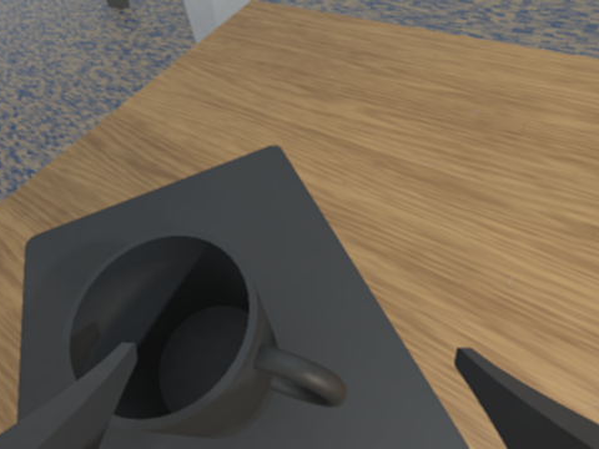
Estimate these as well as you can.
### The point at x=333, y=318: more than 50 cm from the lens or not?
no

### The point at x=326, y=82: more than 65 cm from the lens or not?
no

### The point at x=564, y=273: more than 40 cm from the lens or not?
no

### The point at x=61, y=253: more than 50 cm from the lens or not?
no

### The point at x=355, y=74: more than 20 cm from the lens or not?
yes

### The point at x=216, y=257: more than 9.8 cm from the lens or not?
yes

